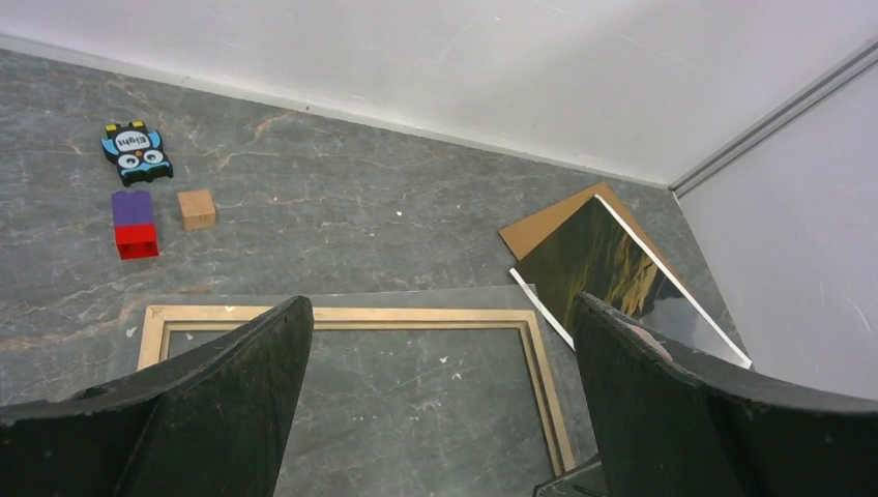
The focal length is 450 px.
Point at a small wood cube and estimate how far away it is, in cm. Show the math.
Pixel: (196, 201)
Endpoints: (194, 191), (201, 228)
Apparent size = √((201 − 194)² + (228 − 191)²) = 38 px
Physical size ≈ 4.0 cm
Distance from the camera = focal length × physical size / apparent size = 450 × 4.0 / 38 = 47.4 cm
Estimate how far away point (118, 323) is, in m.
0.403
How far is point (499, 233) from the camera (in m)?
0.661
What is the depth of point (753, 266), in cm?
82.6
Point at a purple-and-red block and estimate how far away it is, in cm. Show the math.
Pixel: (133, 202)
Endpoints: (131, 191), (138, 257)
Apparent size = √((138 − 131)² + (257 − 191)²) = 66 px
Physical size ≈ 6.5 cm
Distance from the camera = focal length × physical size / apparent size = 450 × 6.5 / 66 = 44.3 cm
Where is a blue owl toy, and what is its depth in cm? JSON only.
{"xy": [133, 144], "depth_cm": 47.1}
